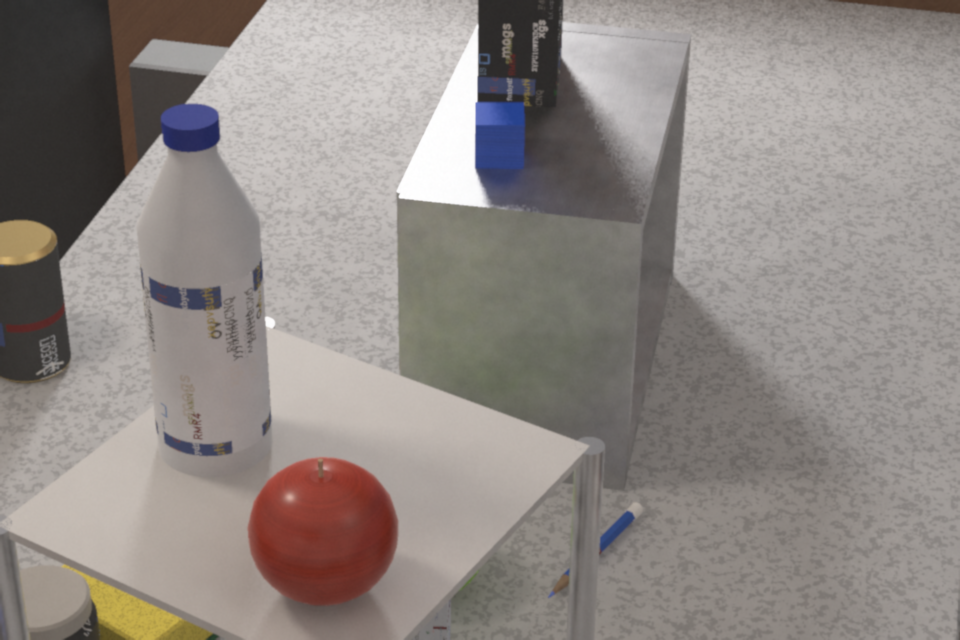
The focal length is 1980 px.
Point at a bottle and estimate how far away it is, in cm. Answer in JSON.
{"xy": [204, 305], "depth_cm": 105.6}
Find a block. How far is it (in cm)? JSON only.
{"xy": [499, 135], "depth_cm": 144.2}
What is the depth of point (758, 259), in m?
1.81
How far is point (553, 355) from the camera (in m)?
1.47
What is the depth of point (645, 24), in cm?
223.4
